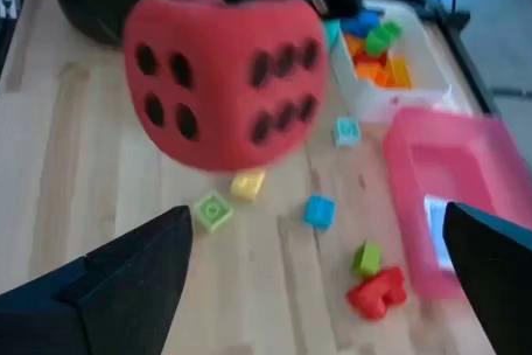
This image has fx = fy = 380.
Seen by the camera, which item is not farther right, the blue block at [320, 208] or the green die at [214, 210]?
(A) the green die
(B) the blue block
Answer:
A
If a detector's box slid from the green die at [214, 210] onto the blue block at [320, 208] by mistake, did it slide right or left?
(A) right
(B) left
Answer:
A
